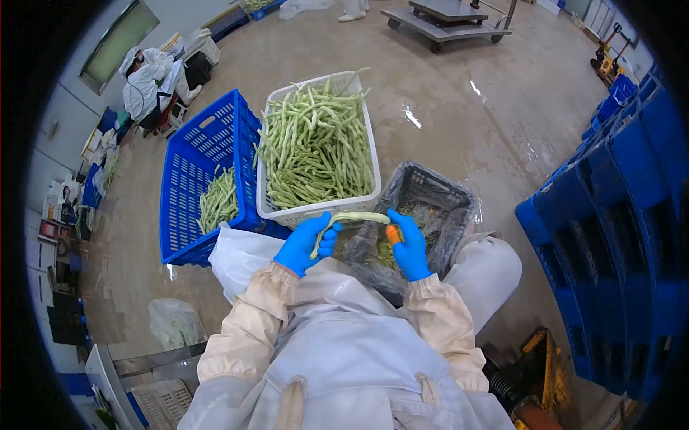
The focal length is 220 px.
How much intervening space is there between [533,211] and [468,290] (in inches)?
20.36

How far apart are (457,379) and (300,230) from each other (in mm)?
372

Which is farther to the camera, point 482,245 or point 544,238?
point 544,238

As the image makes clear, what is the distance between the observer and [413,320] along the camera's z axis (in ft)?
1.329

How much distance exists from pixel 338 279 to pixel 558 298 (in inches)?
35.27

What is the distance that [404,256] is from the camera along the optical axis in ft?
1.330

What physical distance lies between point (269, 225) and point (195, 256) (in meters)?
0.315

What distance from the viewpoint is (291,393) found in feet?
0.556

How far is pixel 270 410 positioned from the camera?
14.8 cm

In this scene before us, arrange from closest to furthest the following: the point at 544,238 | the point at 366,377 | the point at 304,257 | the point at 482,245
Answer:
the point at 366,377 < the point at 304,257 < the point at 482,245 < the point at 544,238

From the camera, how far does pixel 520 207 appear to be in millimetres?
702

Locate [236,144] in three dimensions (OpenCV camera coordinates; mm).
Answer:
(-404, -274, 592)

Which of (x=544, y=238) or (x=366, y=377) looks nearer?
(x=366, y=377)

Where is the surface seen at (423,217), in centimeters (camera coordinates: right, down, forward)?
(23.6, -4.5, 81.5)

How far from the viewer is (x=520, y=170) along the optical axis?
2.466 feet

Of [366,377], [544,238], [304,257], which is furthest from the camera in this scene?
[544,238]

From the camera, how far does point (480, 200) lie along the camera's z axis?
802 millimetres

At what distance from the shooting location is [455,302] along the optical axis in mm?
380

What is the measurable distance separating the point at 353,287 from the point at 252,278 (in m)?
0.265

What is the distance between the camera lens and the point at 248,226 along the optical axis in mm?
595

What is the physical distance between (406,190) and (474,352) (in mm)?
612

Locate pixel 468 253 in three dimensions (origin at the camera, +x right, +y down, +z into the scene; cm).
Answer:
(23.8, 5.4, 44.8)
